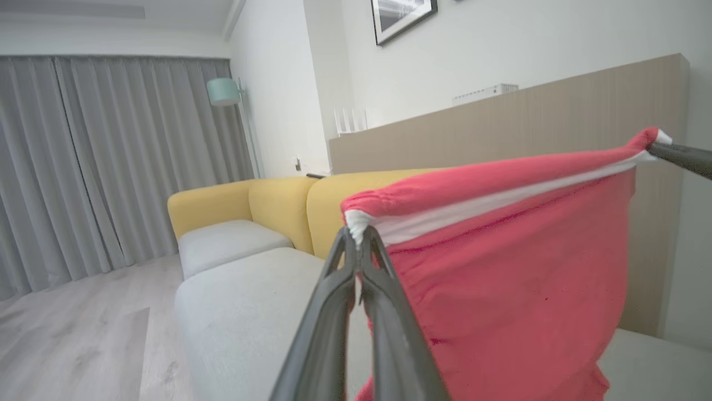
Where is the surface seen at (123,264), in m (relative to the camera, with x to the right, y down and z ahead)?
(-2.326, 0.520, 2.640)

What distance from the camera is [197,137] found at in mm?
2937

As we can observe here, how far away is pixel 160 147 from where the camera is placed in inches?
108.41

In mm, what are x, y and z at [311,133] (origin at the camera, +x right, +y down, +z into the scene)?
(-301, -545, 1853)

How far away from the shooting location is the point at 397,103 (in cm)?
154.7

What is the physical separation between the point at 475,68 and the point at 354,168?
763 millimetres

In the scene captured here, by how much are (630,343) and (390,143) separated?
3.449 feet

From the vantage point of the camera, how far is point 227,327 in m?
0.73

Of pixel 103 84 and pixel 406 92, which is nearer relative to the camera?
pixel 406 92

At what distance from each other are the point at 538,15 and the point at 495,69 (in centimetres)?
21.7

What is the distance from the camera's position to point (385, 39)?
146.5 cm

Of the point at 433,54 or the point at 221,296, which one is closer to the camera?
the point at 221,296

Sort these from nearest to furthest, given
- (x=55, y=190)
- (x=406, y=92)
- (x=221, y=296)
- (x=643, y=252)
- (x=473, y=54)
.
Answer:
(x=643, y=252)
(x=221, y=296)
(x=473, y=54)
(x=406, y=92)
(x=55, y=190)

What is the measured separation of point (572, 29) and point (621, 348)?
982 mm

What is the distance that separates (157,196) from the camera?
2771mm

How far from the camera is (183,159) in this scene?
2881 millimetres

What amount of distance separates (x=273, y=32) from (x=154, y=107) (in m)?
1.63

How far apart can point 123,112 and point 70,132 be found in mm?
469

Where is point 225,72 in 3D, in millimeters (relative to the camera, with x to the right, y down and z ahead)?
(-1490, -1614, 3053)

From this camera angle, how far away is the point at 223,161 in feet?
10.22

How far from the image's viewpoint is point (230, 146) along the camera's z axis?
314.4 cm

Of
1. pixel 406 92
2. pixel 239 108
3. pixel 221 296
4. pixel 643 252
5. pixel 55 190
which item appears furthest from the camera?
pixel 239 108

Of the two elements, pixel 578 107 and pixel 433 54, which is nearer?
pixel 578 107
